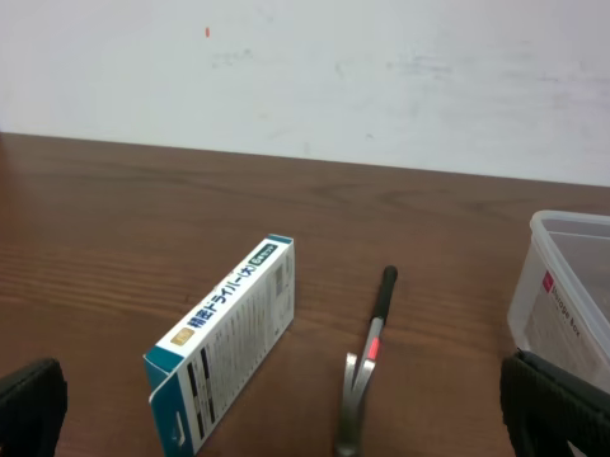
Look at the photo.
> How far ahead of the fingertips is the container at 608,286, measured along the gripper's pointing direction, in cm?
19.4 centimetres more.
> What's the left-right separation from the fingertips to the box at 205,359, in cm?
Should be 4.9 centimetres left.
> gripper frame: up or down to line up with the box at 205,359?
Go down.
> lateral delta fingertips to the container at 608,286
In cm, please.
For the container at 608,286: 24.2 centimetres right.
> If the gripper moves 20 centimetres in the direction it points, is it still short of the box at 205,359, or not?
Nope
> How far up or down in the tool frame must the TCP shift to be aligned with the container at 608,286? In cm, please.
Shift 10.7 centimetres down.
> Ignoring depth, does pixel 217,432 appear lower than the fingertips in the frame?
Yep.
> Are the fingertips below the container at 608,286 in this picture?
Yep.
